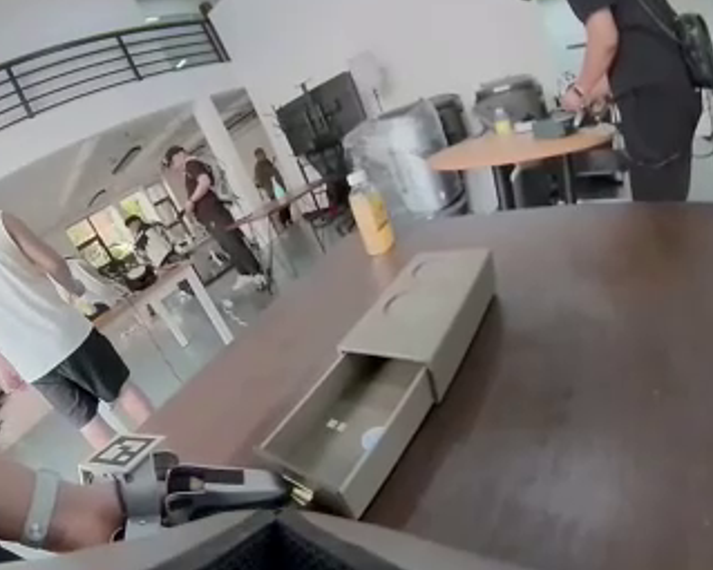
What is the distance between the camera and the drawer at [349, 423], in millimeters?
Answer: 359 mm
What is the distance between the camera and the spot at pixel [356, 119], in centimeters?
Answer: 395.3 cm
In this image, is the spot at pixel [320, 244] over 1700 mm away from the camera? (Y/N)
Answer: Y
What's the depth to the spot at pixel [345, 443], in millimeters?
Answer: 334 mm
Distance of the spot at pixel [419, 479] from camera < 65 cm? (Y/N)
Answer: Y
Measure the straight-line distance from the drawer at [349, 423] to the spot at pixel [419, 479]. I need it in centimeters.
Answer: 10.5 cm
